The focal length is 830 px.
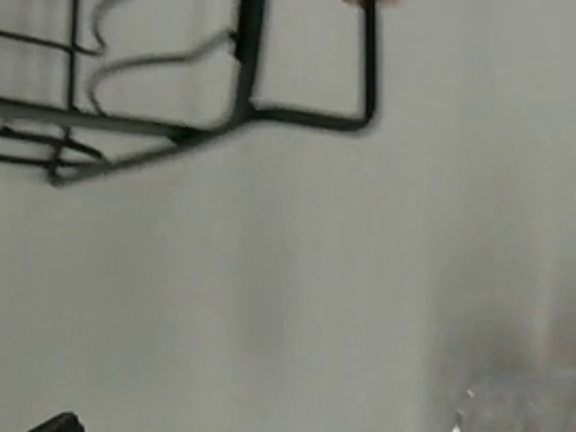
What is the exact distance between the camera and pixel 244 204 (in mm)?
399

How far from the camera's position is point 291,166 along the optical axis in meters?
0.41

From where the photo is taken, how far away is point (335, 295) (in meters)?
0.42

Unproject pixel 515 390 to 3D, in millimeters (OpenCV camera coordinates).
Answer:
(129, 98, 454)

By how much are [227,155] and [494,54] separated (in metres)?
0.18

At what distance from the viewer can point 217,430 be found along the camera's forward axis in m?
0.38

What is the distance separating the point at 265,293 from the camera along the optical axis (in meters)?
0.40

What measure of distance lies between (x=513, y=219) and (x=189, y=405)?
22.2 cm

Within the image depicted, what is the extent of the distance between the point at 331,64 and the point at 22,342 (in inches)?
8.01

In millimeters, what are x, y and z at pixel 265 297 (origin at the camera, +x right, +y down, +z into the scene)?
(-10, 39, 398)

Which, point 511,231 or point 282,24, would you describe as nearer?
point 282,24

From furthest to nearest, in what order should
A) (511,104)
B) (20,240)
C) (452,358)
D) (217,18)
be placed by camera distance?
(511,104)
(452,358)
(217,18)
(20,240)

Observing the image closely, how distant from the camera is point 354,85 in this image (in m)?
0.44

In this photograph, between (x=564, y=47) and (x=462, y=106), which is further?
(x=564, y=47)

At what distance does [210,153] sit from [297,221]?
5.4 centimetres

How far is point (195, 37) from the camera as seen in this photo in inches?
15.69

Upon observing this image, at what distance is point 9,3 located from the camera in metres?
0.36

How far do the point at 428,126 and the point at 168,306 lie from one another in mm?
178

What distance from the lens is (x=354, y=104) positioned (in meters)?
0.44

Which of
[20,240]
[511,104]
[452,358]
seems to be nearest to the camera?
[20,240]

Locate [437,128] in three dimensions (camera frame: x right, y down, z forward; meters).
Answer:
(0.082, -0.047, 0.460)

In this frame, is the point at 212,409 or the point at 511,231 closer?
the point at 212,409

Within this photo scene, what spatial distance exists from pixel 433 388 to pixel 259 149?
157 mm
